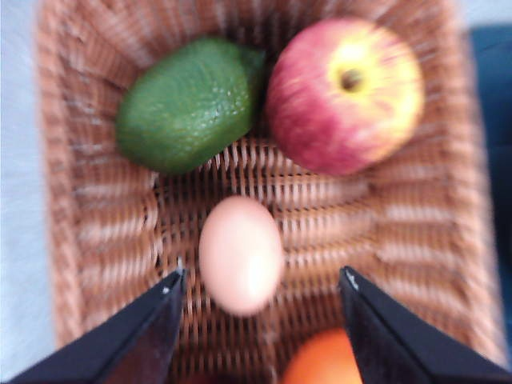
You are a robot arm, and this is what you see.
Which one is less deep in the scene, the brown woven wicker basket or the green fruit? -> green fruit
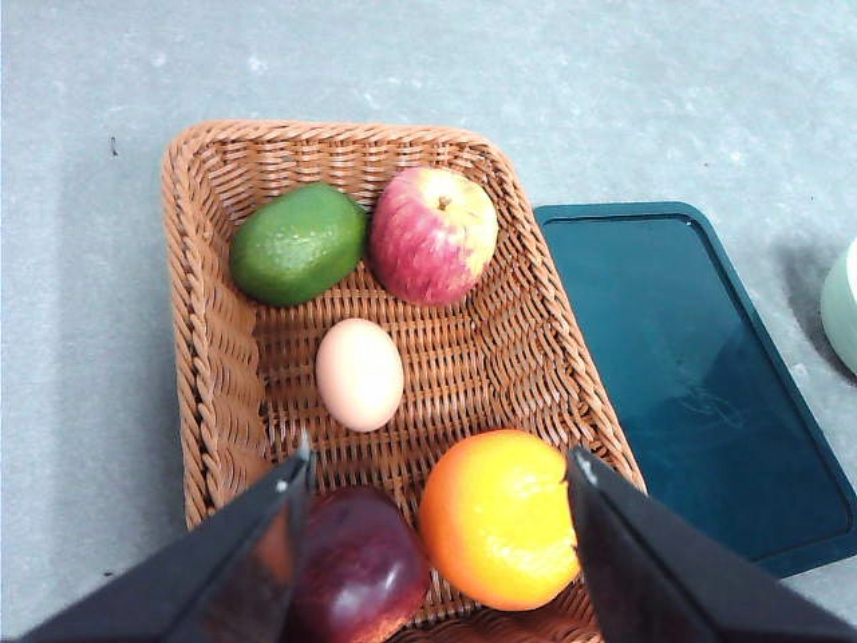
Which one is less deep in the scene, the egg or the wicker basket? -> egg
